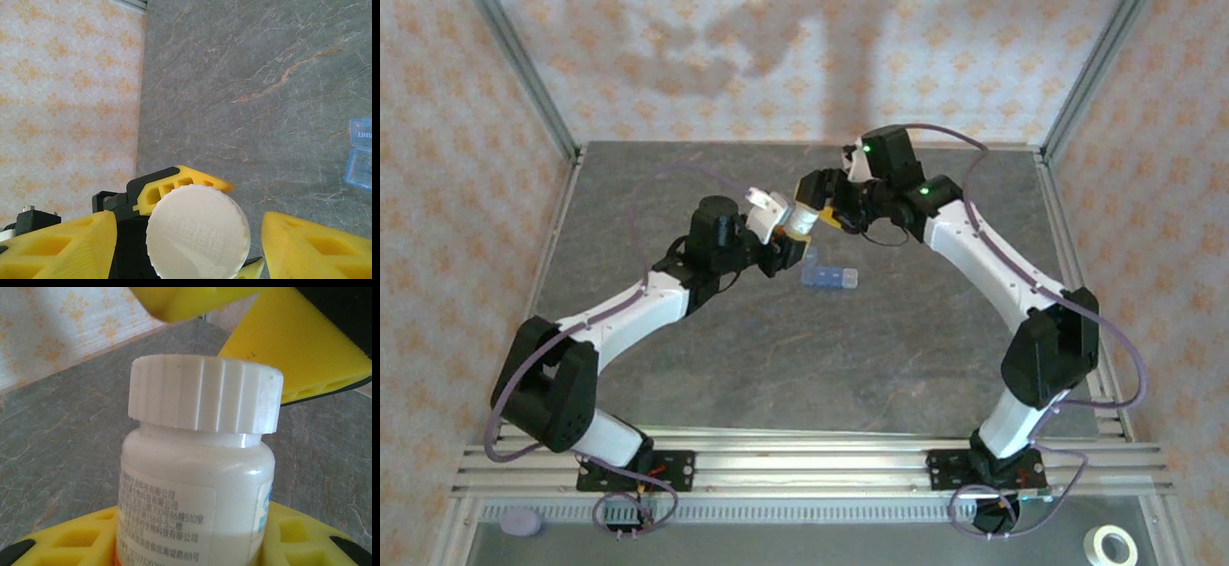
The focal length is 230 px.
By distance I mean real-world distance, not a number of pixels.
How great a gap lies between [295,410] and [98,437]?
36.6 cm

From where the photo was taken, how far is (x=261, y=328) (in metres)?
0.094

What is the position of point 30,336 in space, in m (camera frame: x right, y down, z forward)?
(-0.271, -0.159, 0.402)

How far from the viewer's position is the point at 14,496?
11.07 inches

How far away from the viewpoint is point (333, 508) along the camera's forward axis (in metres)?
0.313

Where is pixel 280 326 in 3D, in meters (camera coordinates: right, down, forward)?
(0.040, -0.041, 0.092)

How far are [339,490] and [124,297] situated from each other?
0.557 meters

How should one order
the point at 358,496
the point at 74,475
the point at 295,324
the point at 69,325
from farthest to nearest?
1. the point at 69,325
2. the point at 358,496
3. the point at 74,475
4. the point at 295,324

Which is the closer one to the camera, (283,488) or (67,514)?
(67,514)

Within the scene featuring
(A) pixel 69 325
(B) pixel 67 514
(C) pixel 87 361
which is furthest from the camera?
(C) pixel 87 361

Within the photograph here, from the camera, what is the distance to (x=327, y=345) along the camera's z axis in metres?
0.087

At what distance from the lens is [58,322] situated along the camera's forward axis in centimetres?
42.6

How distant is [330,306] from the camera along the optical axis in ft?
0.293

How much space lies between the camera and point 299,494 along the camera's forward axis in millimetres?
323

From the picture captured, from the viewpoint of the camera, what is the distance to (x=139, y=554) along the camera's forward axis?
62 millimetres

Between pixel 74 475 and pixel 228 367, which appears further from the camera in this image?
pixel 74 475

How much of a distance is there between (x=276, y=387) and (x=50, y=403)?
0.419 m

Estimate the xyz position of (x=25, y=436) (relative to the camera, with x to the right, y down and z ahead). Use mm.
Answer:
(-239, 14, 343)

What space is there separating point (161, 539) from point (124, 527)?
14 millimetres

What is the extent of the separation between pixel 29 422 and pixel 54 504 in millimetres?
157

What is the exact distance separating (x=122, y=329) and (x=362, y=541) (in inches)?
23.39

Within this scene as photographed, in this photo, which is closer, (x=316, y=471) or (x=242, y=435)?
(x=242, y=435)

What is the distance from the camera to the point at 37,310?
0.389 meters
